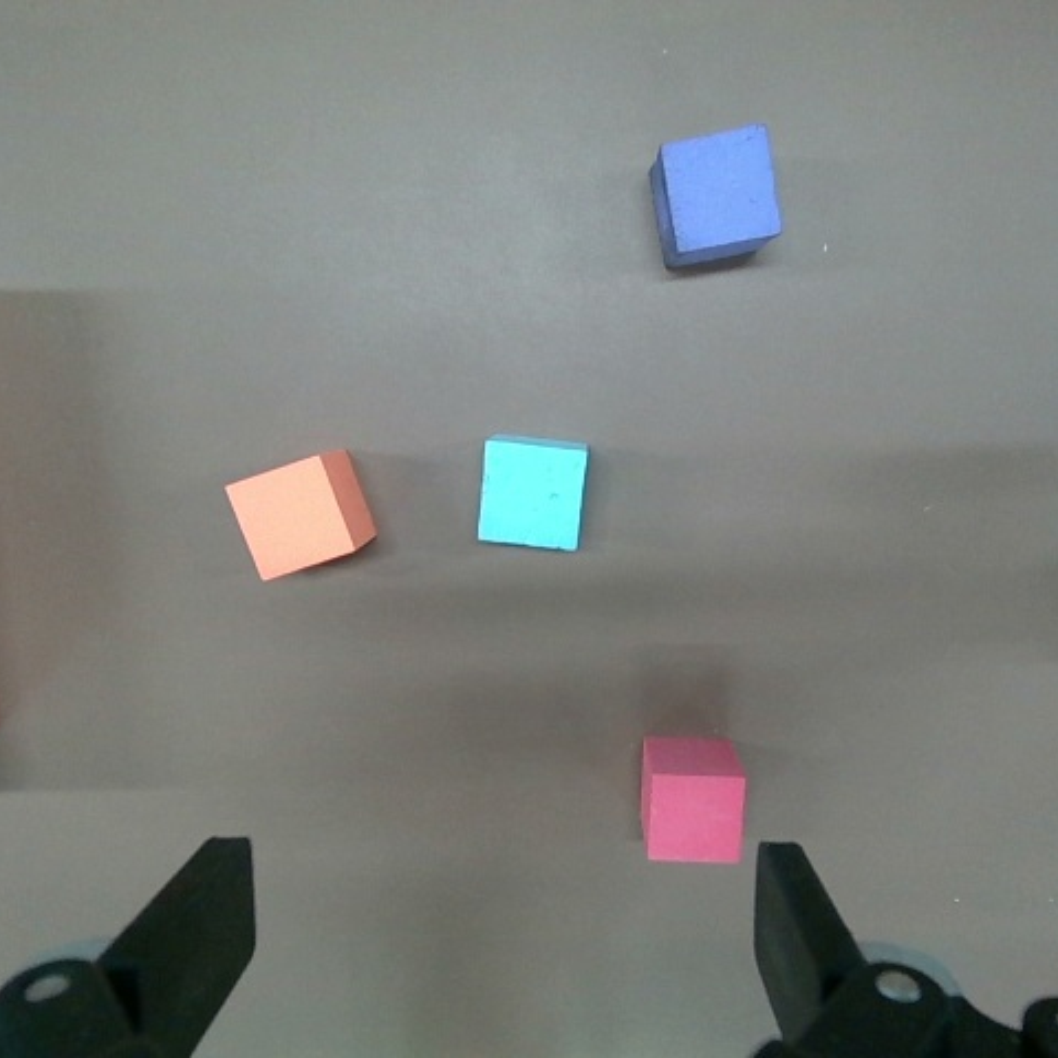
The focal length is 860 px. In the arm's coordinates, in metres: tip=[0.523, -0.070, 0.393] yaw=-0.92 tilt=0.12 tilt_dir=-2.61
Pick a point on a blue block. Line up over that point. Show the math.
Blue block: at (534, 479)
Spot straight below the gripper: (552, 526)
Gap right in the image ~ -0.009 m
Gap up in the image ~ 0.027 m
Image right, in the arm's axes = (cos(yaw), sin(yaw)) = (cos(-0.92), sin(-0.92)) = (0.606, -0.796)
Image up, in the arm's axes = (-sin(yaw), cos(yaw)) = (0.796, 0.606)
Move = gap right * image right + gap up * image up = -0.009 * (0.606, -0.796) + 0.027 * (0.796, 0.606) = (0.016, 0.024) m
New position = tip + move = (0.523, -0.070) + (0.016, 0.024) = (0.539, -0.046) m
Distance to move = sqrt(0.016**2 + 0.024**2) = 0.029 m
Lined up before the move (within 0.02 m)? 0.029 >= 0.02, so no
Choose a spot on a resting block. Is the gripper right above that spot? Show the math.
Resting block: at (303, 512)
Spot straight below the gripper: (552, 526)
Gap right in the image ~ -0.144 m
Gap up in the image ~ 0.011 m
Image right, in the arm's axes = (cos(yaw), sin(yaw)) = (cos(-0.92), sin(-0.92)) = (0.606, -0.796)
Image up, in the arm's axes = (-sin(yaw), cos(yaw)) = (0.796, 0.606)
Move = gap right * image right + gap up * image up = -0.144 * (0.606, -0.796) + 0.011 * (0.796, 0.606) = (-0.079, 0.121) m
New position = tip + move = (0.523, -0.070) + (-0.079, 0.121) = (0.444, 0.051) m
Distance to move = sqrt((-0.079)**2 + 0.121**2) = 0.145 m
Lined up (within 0.02 m)? 0.145 >= 0.02, so no
